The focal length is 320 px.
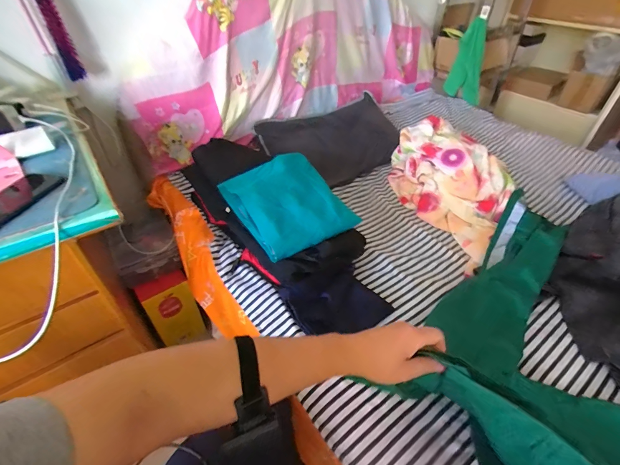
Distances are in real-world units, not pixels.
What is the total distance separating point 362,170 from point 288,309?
2.306ft

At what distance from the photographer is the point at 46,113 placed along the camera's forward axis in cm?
71.5

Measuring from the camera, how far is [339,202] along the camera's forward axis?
0.799 m

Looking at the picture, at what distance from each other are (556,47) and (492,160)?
5.640 ft

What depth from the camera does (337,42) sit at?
4.168ft

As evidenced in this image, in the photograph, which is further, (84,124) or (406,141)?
(406,141)

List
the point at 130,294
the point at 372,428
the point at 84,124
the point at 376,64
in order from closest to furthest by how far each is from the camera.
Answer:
the point at 372,428, the point at 84,124, the point at 130,294, the point at 376,64

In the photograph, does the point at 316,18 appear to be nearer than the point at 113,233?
No

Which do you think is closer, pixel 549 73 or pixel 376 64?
pixel 376 64

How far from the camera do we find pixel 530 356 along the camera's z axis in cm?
68.6

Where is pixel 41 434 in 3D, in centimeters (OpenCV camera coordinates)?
(-18.7, 14.1, 22.2)

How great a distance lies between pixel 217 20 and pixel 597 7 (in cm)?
183.0

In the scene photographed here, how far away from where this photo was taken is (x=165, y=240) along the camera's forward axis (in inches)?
39.96

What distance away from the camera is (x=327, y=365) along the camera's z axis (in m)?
0.388

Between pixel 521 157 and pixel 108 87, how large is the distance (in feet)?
5.087

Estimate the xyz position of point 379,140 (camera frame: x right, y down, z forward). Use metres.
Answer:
(0.273, -0.361, 1.250)

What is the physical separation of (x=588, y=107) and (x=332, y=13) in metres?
1.522

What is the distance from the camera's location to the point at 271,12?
107.5 centimetres

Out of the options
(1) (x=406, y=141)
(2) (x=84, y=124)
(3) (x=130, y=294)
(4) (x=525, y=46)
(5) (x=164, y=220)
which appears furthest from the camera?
(4) (x=525, y=46)

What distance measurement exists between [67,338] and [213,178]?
0.604 metres

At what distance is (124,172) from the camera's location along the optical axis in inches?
38.54

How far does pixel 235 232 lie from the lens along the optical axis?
0.893 metres

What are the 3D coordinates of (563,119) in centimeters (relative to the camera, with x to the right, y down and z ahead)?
(141.0, -62.8, 177.4)
